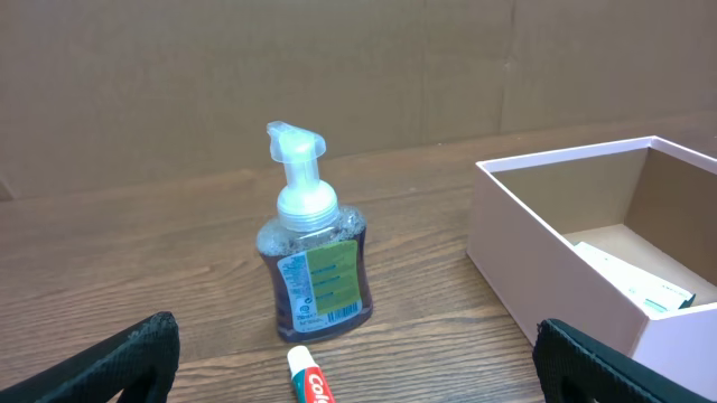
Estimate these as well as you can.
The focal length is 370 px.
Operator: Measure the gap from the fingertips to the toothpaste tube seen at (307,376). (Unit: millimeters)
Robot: 178 mm
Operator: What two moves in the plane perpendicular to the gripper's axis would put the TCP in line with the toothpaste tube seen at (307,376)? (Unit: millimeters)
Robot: left by 35 mm, down by 143 mm
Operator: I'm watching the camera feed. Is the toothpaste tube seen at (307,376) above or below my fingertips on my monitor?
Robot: below
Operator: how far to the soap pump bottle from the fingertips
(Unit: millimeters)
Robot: 160 mm
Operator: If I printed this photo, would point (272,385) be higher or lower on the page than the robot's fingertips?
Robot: lower
